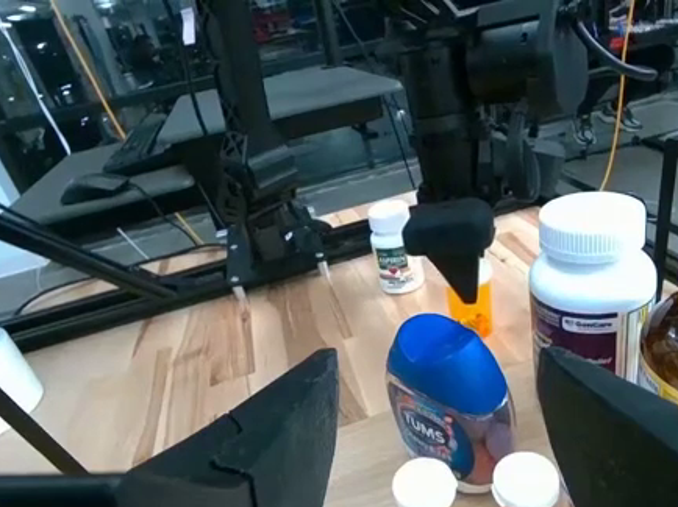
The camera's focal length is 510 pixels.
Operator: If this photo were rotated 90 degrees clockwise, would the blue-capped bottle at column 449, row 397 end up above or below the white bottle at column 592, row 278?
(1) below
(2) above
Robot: (2)
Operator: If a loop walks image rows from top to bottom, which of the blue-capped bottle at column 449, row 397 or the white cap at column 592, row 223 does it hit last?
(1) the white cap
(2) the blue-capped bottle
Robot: (2)
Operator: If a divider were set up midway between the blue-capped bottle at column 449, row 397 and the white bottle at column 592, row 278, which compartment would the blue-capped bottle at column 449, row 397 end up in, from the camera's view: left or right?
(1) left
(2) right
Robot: (1)
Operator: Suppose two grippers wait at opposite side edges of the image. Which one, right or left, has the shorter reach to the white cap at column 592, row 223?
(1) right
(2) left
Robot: (1)
